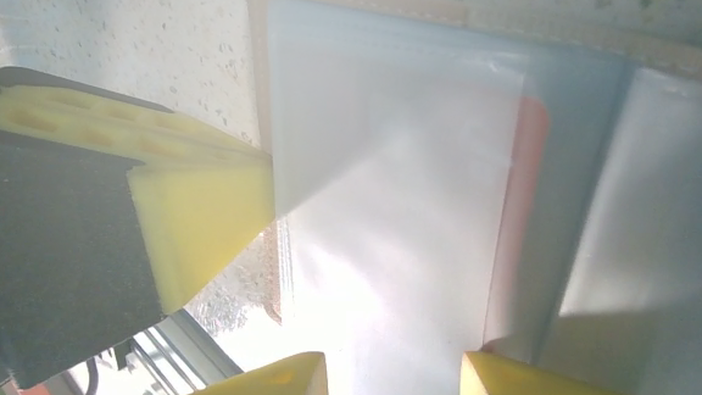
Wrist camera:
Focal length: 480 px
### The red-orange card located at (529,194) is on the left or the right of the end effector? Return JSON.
{"estimate": "right"}

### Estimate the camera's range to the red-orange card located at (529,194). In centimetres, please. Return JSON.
{"estimate_cm": 7.4}

